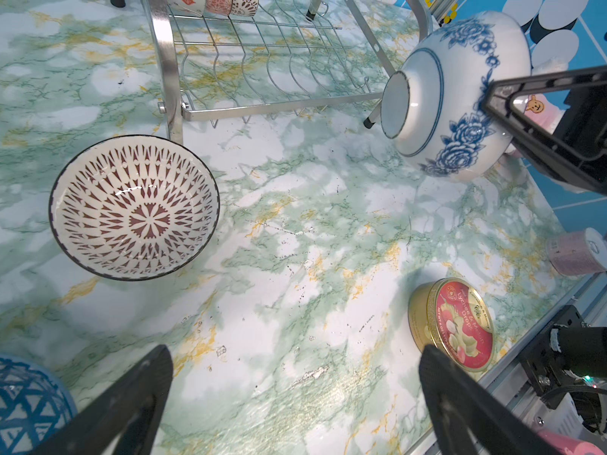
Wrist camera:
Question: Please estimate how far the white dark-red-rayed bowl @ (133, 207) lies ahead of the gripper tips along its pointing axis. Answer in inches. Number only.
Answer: 6.0

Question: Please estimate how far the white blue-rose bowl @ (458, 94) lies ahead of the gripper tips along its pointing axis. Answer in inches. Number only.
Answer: 4.7

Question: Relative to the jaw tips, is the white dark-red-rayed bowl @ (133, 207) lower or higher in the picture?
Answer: higher

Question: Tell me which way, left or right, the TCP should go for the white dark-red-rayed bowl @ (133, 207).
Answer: left

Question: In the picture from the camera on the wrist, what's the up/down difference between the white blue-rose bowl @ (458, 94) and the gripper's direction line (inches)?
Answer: up: 3.1

